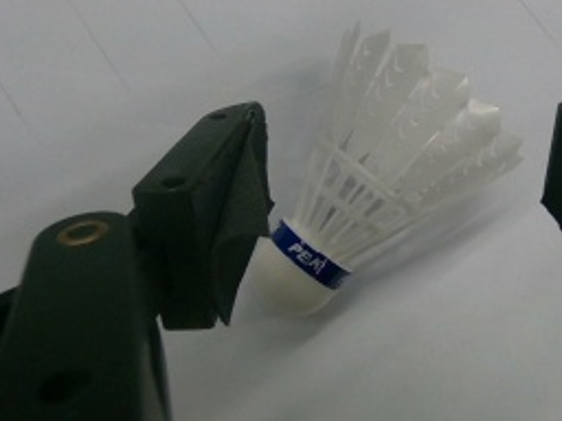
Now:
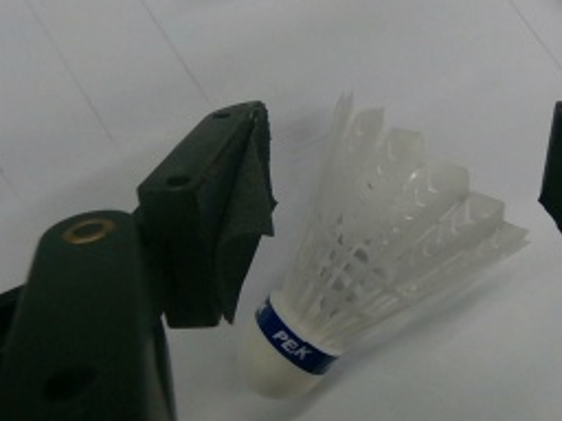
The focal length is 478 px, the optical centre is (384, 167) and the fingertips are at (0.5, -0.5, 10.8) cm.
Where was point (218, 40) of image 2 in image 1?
out of view
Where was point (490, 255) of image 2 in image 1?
[489, 165]
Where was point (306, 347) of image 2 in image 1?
[320, 258]
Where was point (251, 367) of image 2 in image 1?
[267, 281]
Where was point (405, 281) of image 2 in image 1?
[411, 192]
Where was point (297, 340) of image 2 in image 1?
[311, 252]
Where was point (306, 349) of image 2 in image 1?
[320, 260]
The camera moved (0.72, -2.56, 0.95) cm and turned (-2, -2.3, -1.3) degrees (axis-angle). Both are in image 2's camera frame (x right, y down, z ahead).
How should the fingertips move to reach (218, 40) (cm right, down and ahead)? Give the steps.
Match in image 1: out of view, so can't triangulate
Depth by eye ≈ 16.4 cm
Right of the camera = (x - centre x) × depth / focal length = (218 - 384) × 16.4 / 478 = -5.7 cm
Down from the camera = (y - centre y) × depth / focal length = (40 - 167) × 16.4 / 478 = -4.4 cm
From the fingertips = (right, down, depth) - fingertips = (-5.7, -4.4, 16.4) - (0.5, -0.5, 10.8) = (-6.2, -3.9, 5.6) cm
Would the fingertips close on that exact spot? no
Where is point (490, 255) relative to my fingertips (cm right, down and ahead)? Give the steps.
Match in image 1: (489, 165)
Lens distortion: small
Without the rotation = (489, 165) rotated by (2, 2.3, 1.3) degrees = (510, 151)
Parallax in y = 151 - 255 = -104 px
Pixels from centre = 151 - 167 = -16 px
Depth = (focal length × move down - pixels from centre × move ahead) / parallax = (478 × (-2.56) - (-16) × 0.95) / (-104) = (-1223.68 - (-15.2)) / (-104) = -1208.48 / (-104) = 11.6 cm
Right of the camera = (x - centre x) × depth / focal length = (490 - 384) × 11.6 / 478 = 2.6 cm
Down from the camera = (y - centre y) × depth / focal length = (255 - 167) × 11.6 / 478 = 2.1 cm
From the fingertips = (right, down, depth) - fingertips = (2.6, 2.1, 11.6) - (0.5, -0.5, 10.8) = (2.1, 2.6, 0.8) cm
Would the fingertips close on that exact spot? no
